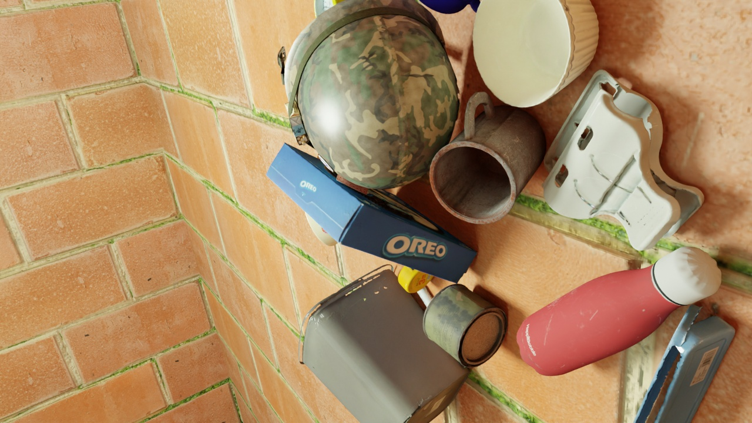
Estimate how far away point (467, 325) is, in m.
0.695
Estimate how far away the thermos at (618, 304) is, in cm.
52.7
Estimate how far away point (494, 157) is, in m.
0.503
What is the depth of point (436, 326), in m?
0.845
